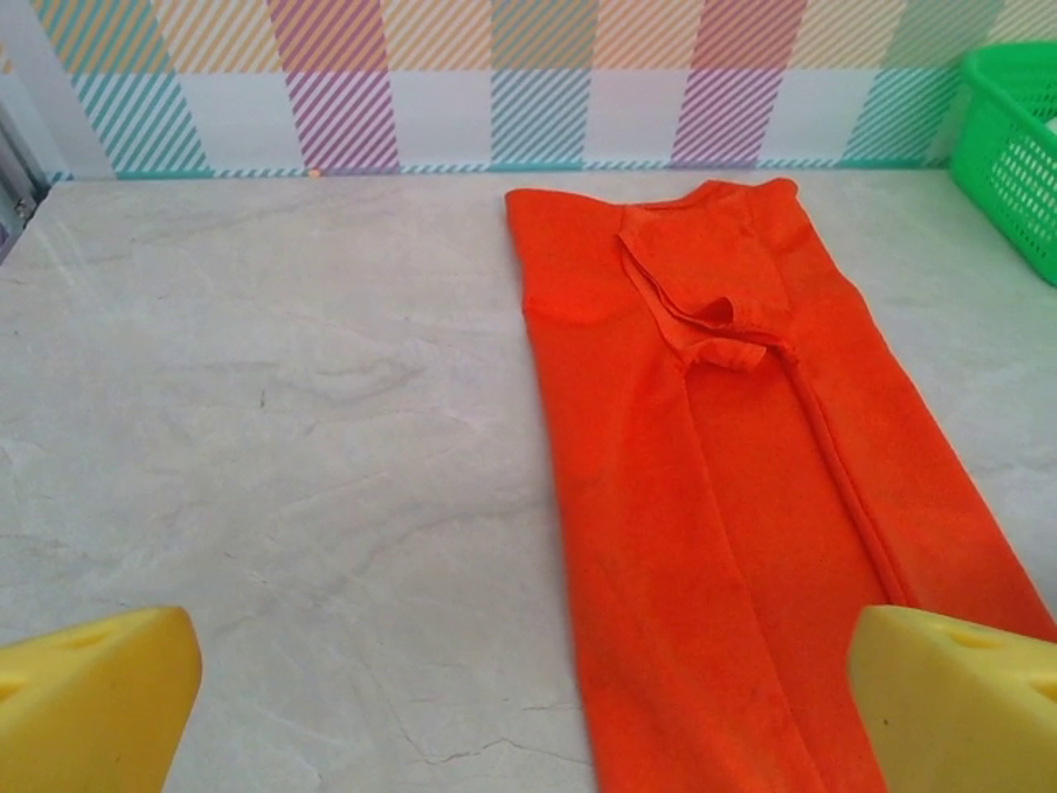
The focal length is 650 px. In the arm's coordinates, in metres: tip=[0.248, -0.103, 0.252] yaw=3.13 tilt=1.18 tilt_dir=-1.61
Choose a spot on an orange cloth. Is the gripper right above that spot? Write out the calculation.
Orange cloth: pixel (762, 483)
Spot straight below the gripper: below the picture
Gap right in the picture ≈ 0.158 m
Gap up in the picture ≈ 0.182 m
Picture right, in the arm's axes = (cos(yaw), sin(yaw)) = (cos(3.13), sin(3.13)) = (-1.000, 0.012)
Picture up, in the arm's axes = (-sin(yaw), cos(yaw)) = (-0.012, -1.000)
Move = gap right · picture right + gap up · picture up = 0.158 · (-1.000, 0.012) + 0.182 · (-0.012, -1.000) = (-0.160, -0.180) m
Goal = tip + move = (0.248, -0.103) + (-0.160, -0.180) = (0.088, -0.283) m
Length of the move = √((-0.160)² + (-0.180)²) = 0.241 m
Lined up (within 0.02 m)? 0.241 ≥ 0.02, so no
